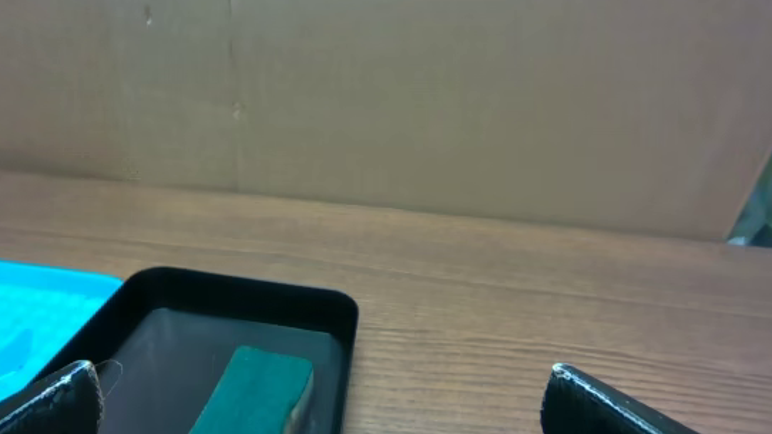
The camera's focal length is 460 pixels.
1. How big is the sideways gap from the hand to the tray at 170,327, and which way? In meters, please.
0.124 meters left
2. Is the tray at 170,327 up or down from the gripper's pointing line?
down
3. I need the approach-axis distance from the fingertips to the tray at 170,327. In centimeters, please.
23.6 centimeters
